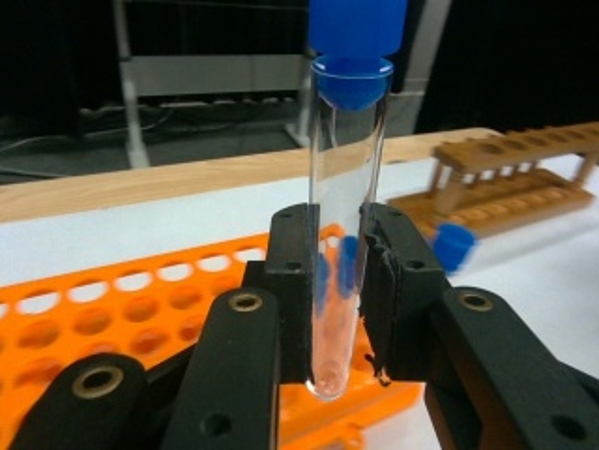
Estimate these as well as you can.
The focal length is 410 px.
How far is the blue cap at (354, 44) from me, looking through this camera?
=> Approximately 5.5 centimeters.
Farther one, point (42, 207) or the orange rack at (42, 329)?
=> That would be point (42, 207).
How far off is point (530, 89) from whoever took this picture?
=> 115.5 centimeters or so.
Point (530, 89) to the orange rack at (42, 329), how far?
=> The distance is about 131.5 centimeters.
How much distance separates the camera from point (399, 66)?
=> It's 263.6 centimeters away.
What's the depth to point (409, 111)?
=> The camera is 254.4 centimeters from point (409, 111).
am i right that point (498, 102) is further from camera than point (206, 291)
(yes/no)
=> yes
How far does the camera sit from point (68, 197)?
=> The depth is 38.6 centimeters.
